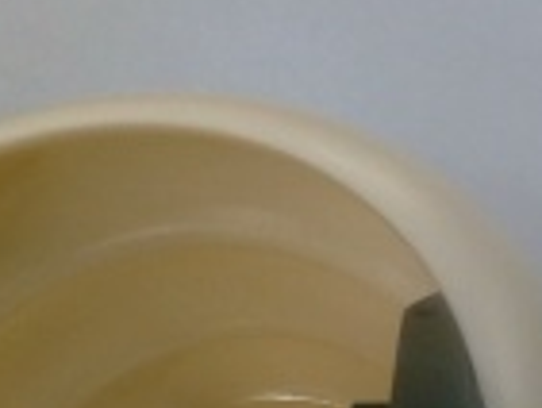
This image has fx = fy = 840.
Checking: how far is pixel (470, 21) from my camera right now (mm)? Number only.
255
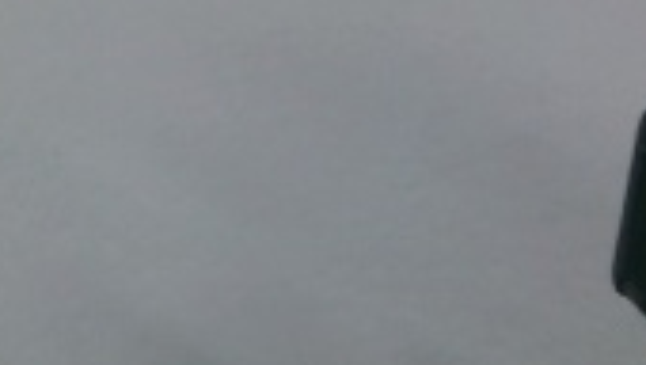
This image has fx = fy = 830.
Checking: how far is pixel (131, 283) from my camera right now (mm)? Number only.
137
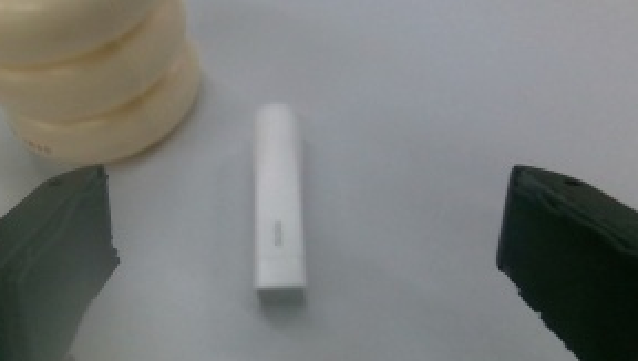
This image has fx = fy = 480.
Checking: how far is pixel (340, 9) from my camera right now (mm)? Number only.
302
